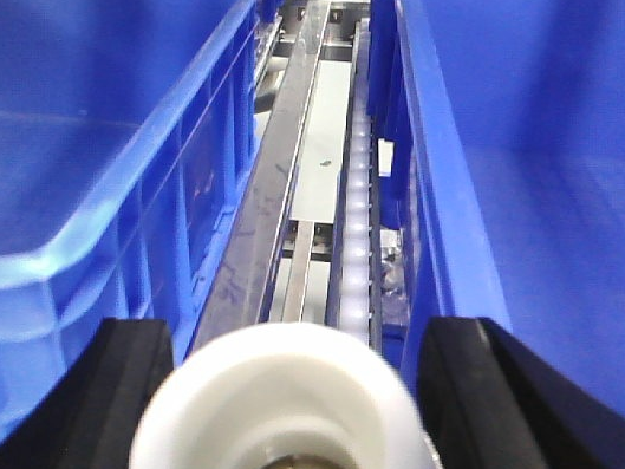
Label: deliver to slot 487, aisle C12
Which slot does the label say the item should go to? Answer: The item should go to slot 487.
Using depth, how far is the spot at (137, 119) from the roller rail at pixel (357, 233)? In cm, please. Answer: About 26.3 centimetres
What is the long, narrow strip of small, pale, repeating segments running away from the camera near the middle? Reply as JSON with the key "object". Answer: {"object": "roller rail"}
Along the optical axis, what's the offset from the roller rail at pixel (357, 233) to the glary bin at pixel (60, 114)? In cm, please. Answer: About 8.5 centimetres
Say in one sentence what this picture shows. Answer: A gripper with a rounded white part and dark fingers points toward the gap between two blue plastic bins, where metal and roller rails run into the distance.
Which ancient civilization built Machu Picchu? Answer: Machu Picchu was built by the Inca civilization.
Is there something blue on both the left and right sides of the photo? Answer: Yes, on both sides.
